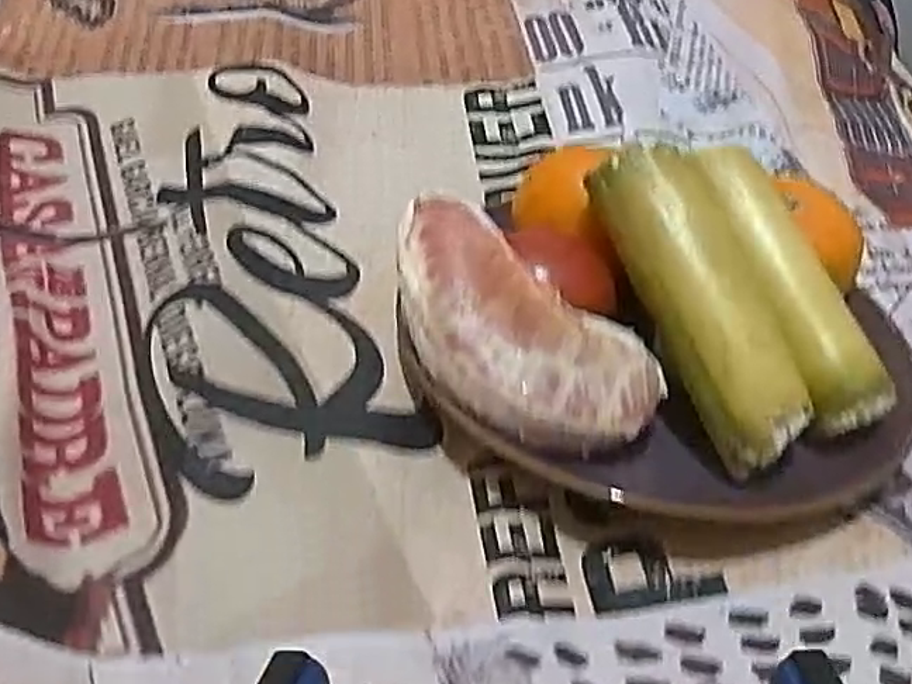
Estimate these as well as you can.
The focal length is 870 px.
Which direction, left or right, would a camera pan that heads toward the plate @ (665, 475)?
right
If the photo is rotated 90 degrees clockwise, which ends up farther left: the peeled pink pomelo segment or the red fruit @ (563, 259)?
the peeled pink pomelo segment
